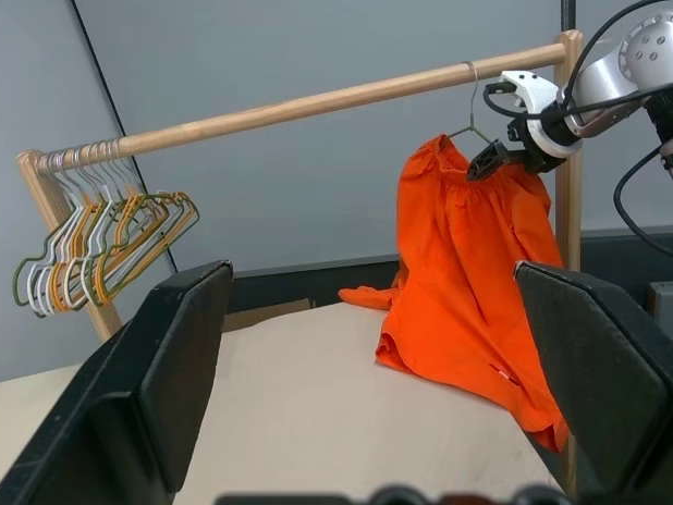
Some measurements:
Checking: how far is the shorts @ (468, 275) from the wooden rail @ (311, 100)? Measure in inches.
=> 12.3 inches
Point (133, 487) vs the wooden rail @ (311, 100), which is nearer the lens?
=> point (133, 487)
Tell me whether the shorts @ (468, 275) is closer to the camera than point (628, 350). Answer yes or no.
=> no
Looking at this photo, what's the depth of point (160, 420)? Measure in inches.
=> 2.6 inches
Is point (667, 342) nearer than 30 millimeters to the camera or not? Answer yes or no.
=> no
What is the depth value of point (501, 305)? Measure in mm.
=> 519 millimeters
